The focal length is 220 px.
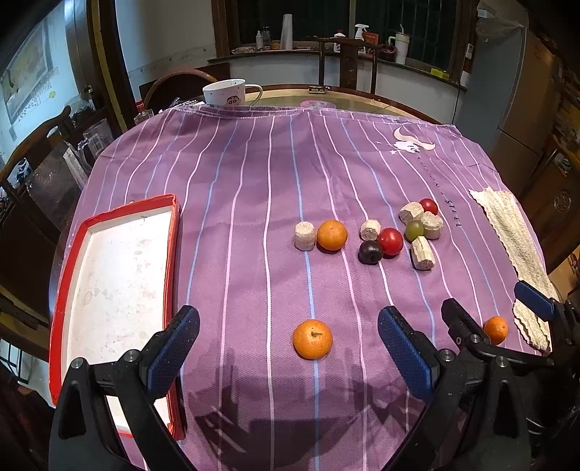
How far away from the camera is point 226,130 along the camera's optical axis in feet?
1.446

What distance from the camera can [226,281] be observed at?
0.229 metres

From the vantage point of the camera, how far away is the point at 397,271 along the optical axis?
23.3cm

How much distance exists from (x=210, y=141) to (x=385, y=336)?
462 millimetres

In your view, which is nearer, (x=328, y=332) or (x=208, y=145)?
(x=328, y=332)

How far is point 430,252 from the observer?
0.719 feet

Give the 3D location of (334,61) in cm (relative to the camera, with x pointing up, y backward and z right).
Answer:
(120.2, -107.4, 30.3)

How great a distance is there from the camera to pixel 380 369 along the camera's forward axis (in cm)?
16.9

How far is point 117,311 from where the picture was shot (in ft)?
0.662

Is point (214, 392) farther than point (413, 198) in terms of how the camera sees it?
No

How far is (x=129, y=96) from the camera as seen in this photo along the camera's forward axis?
1.073 metres

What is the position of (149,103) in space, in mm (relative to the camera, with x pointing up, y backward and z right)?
(1163, -1300, -1151)

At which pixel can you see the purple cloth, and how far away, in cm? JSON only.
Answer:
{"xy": [253, 180], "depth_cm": 32.2}

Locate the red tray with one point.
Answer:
(60, 312)

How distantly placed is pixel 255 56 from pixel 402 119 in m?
1.237

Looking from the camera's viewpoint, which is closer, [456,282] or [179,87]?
[456,282]

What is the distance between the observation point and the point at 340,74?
111.3 cm

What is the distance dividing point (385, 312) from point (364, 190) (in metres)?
0.244

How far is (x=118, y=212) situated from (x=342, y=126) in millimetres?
473
